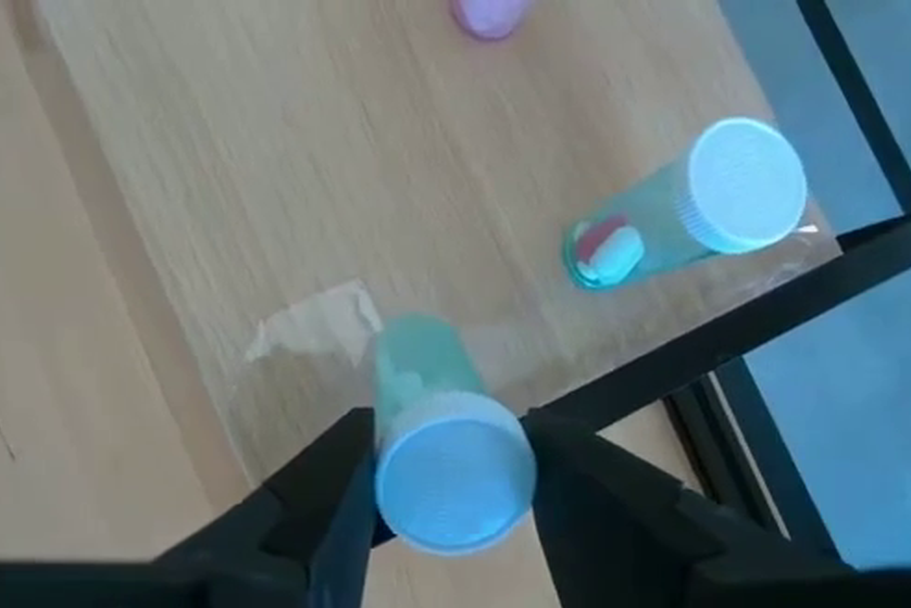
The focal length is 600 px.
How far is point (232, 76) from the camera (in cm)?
17.0
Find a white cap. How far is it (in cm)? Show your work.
Pixel: (743, 186)
Edge pixels: (742, 119), (742, 251)
Span in pixels = 251 - 119 = 132 px
Physical span: about 2.7 cm
Distance from the camera = focal length * physical span / span in pixels = 600 * 2.7 / 132 = 12.3 cm
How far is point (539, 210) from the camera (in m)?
0.181
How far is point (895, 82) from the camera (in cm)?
140.7
